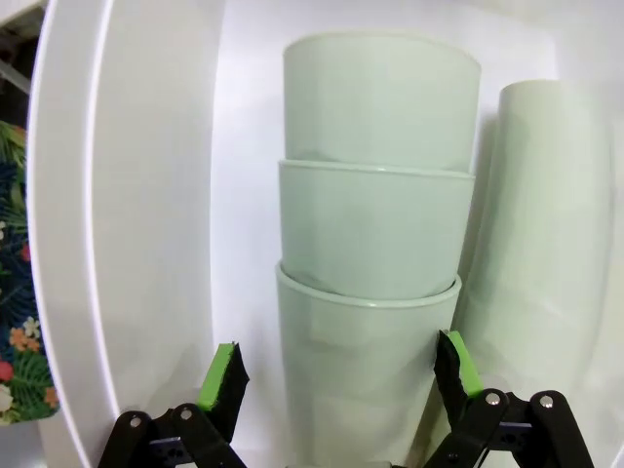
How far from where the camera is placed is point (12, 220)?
0.319 meters

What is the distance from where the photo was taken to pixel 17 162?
320 millimetres

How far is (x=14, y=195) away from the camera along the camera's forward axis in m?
0.321
